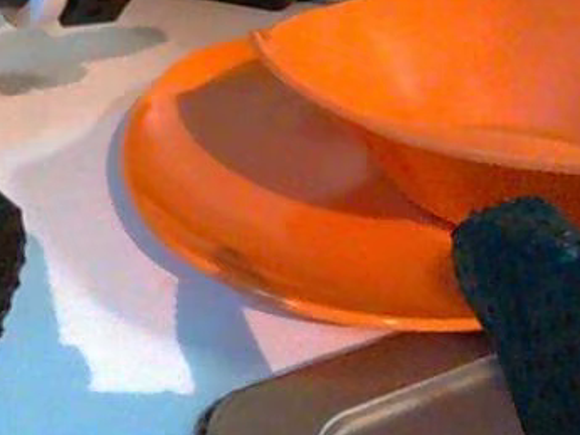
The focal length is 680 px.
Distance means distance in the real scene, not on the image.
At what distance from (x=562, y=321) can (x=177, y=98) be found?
259mm

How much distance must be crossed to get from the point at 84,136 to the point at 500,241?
0.843 ft

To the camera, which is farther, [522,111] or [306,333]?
[522,111]

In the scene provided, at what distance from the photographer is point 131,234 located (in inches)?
9.81

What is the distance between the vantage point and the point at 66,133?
12.51 inches

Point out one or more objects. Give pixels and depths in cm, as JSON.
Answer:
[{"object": "plate", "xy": [274, 210], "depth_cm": 25.1}]

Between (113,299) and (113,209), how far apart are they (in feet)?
0.181

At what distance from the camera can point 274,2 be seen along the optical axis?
1.602ft

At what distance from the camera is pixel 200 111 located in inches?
12.26

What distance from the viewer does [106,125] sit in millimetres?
327

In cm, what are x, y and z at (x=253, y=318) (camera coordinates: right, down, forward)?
(-1.2, 3.1, 21.4)

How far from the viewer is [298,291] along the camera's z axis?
0.671ft

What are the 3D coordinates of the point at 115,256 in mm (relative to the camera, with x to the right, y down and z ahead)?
(-63, 14, 238)

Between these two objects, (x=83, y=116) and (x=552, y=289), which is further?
(x=83, y=116)

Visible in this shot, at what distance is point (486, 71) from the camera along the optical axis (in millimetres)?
311

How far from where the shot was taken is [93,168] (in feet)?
0.955

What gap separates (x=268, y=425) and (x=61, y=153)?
18.0 cm

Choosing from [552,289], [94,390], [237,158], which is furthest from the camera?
[237,158]
